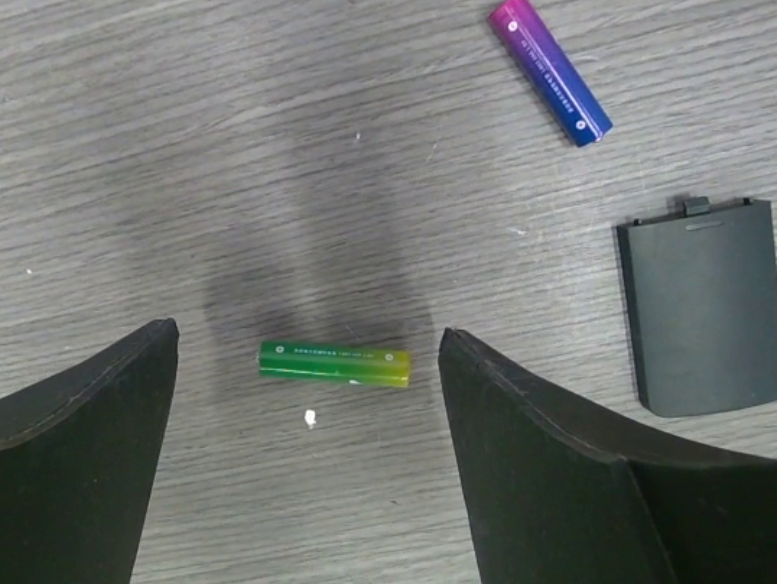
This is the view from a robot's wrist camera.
What's the end-to-end length of the small blue cylindrical battery?
[1] 78 mm
[2] 42 mm
[3] 23 mm
-> [2] 42 mm
What's the camera's distance to the small blue cylindrical battery?
[1] 32 mm
[2] 68 mm
[3] 15 mm
[4] 142 mm
-> [4] 142 mm
